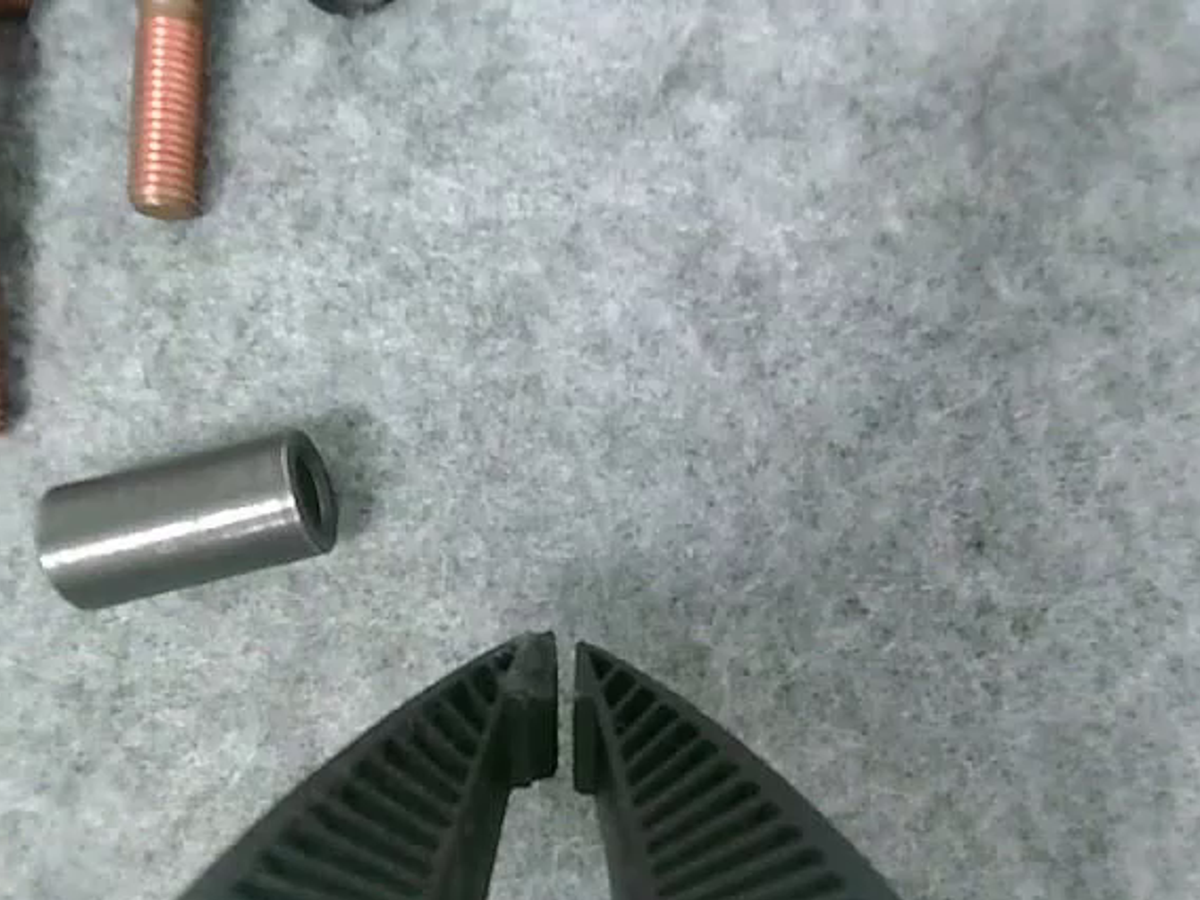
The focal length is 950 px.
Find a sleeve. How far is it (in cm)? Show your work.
Pixel: (189, 516)
Edges: (170, 459), (200, 584)
Size in pixels = √((200 − 170)² + (584 − 459)²) = 129 px
Real size ≈ 1.7 cm
Distance from the camera = focal length × real size / size in pixels = 950 × 1.7 / 129 = 12.5 cm
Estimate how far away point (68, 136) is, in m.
0.145
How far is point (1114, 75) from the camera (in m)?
0.145
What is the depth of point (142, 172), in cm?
13.7
